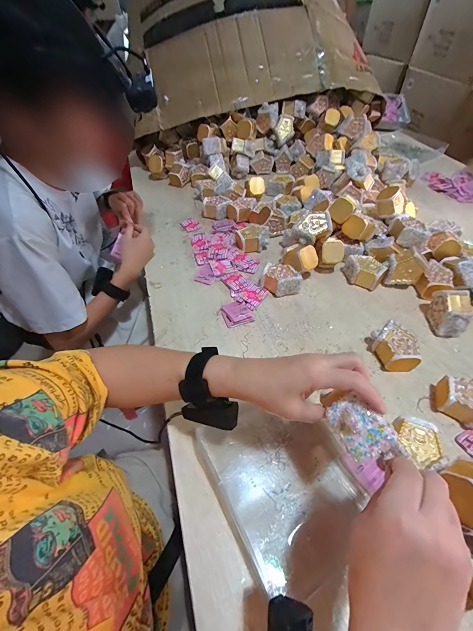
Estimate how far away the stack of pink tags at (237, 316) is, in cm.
57.8
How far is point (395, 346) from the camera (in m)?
0.469
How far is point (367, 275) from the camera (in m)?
0.598
